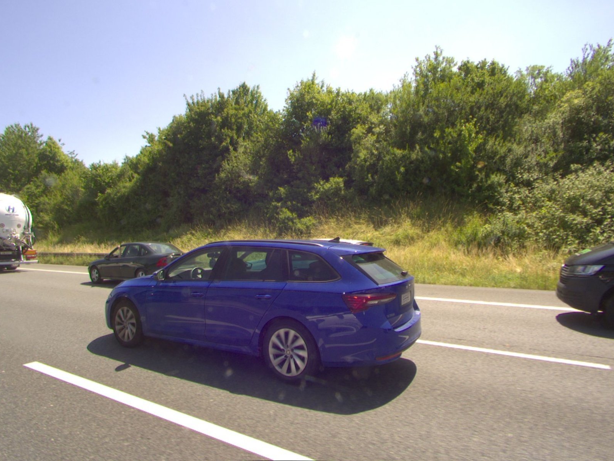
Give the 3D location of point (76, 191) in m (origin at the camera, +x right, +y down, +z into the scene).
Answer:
(-24.97, -4.02, 39.45)

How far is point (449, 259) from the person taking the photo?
51.8 ft

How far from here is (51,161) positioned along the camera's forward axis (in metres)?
45.7

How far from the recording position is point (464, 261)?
14.2m

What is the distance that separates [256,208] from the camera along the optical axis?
85.1 feet

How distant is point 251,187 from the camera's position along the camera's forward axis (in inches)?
1043

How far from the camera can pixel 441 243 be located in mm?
16823

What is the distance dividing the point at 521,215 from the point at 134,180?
90.6ft

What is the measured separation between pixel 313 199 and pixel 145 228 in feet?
47.1

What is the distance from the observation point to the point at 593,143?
1838cm

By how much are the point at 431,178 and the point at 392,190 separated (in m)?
2.09

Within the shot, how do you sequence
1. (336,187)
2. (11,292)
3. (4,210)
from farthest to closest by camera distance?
(336,187), (4,210), (11,292)

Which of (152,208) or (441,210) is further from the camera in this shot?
(152,208)

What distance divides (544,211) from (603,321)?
34.3 feet

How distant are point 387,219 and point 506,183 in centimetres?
586

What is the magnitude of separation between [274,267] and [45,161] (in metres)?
53.5

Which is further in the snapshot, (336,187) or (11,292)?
(336,187)

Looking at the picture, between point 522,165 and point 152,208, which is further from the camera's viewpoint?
point 152,208

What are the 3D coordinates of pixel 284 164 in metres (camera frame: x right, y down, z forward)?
(-1.73, -4.71, 28.20)

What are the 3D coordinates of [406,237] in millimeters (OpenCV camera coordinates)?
(4665, 322, 18001)

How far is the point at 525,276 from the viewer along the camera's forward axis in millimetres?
11545

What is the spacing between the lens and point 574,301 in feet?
21.4

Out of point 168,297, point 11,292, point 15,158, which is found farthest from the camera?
point 15,158
